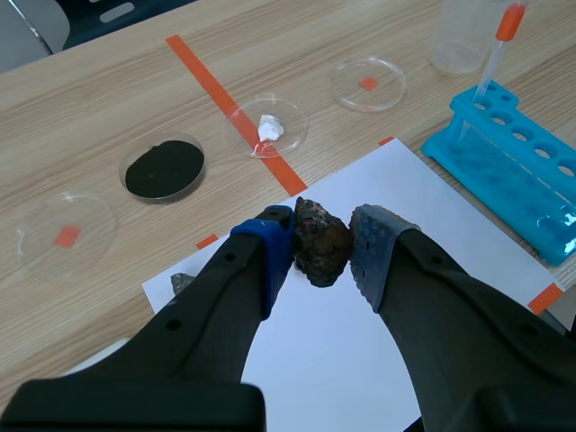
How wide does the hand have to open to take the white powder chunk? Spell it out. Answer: one inch
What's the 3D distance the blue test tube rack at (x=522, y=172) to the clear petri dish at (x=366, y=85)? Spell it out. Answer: eight inches
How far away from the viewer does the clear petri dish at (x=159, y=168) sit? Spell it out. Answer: fourteen inches
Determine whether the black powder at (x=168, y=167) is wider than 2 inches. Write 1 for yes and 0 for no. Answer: 1
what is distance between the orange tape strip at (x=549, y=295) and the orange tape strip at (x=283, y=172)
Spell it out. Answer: ten inches
